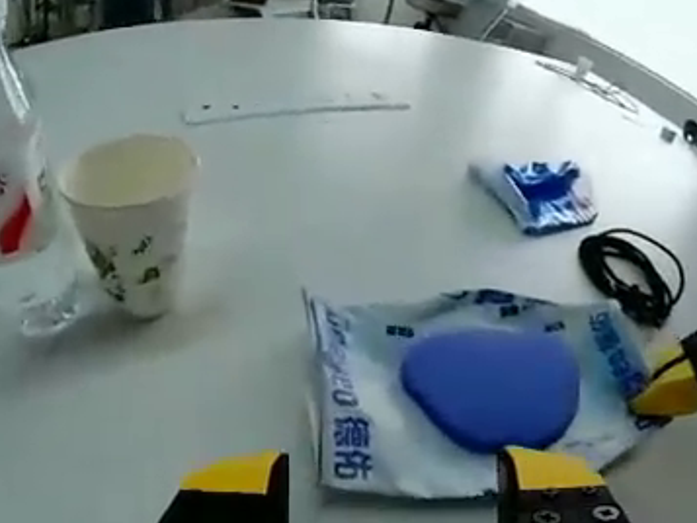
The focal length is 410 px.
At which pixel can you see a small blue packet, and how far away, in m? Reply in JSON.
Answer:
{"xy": [535, 194], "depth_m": 0.358}

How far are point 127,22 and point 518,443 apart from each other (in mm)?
2859

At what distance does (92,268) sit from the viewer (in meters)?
0.22

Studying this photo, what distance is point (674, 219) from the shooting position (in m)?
0.46

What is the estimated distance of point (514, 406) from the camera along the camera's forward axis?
18.6 cm

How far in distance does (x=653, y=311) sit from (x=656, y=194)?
14.69 inches

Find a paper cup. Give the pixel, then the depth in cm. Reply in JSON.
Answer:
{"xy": [137, 223], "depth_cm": 16.2}

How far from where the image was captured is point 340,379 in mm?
183

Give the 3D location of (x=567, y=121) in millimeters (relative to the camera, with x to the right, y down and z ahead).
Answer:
(405, -269, 670)

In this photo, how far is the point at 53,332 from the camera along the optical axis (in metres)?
0.18

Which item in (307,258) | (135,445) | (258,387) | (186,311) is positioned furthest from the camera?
(307,258)

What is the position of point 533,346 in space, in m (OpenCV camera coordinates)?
(0.106, 0.049, 0.218)

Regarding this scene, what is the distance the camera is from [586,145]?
590 mm

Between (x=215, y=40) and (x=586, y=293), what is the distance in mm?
711

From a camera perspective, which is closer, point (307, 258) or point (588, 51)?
point (307, 258)

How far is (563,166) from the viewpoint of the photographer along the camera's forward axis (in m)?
0.39

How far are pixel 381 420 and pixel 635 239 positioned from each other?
37.9 cm

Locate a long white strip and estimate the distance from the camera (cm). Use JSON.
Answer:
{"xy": [293, 106], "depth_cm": 44.7}

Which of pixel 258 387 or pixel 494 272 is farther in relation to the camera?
pixel 494 272

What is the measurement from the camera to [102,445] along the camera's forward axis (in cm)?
14.9

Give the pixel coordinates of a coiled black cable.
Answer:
(631,272)
